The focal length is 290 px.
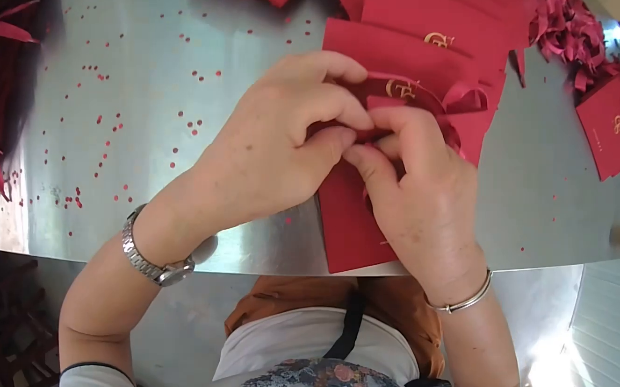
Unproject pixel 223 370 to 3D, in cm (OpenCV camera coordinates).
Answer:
(-12.7, 24.8, 33.8)

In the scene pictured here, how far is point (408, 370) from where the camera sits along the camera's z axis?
32.0 centimetres

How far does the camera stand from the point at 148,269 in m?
0.167

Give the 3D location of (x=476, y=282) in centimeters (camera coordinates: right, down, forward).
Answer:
(12.1, 6.2, 17.5)

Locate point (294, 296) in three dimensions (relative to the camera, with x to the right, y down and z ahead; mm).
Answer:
(-22, 143, 381)

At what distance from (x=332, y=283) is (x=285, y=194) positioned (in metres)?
0.298

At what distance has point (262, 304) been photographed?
0.379m

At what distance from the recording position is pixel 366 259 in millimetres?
248

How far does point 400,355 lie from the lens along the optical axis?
334mm

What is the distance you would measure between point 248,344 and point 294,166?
30.0 centimetres

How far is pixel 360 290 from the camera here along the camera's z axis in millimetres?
456

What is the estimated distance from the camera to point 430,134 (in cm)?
14.9

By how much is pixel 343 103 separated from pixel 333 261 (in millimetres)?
143

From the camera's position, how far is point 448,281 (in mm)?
169

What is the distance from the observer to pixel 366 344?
32.4 cm
